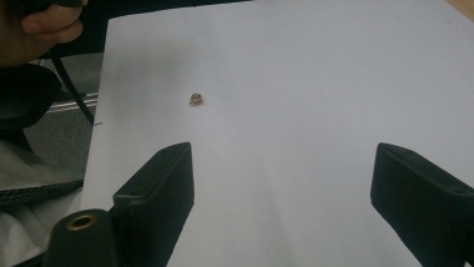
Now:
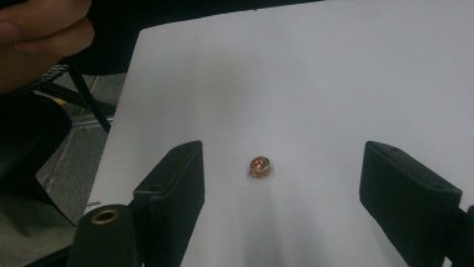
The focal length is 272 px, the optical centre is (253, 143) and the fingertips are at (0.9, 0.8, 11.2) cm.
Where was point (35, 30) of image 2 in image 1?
[50, 27]
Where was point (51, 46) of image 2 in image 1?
[58, 36]
